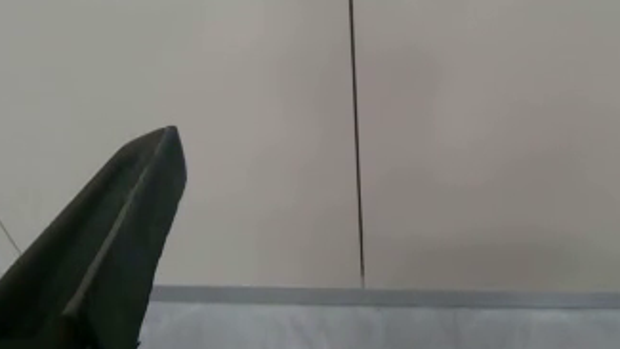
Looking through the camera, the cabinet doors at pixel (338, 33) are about 472 millimetres away.
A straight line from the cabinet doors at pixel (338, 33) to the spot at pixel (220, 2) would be 89 millimetres long.
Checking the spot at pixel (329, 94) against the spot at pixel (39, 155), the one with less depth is the spot at pixel (329, 94).
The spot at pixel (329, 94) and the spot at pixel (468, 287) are 315 millimetres apart.
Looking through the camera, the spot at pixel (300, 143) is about 553 millimetres away.
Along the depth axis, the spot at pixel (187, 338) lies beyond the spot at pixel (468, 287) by 107 millimetres.
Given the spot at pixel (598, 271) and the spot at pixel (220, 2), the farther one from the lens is the spot at pixel (598, 271).
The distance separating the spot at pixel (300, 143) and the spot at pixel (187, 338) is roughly 373 millimetres.
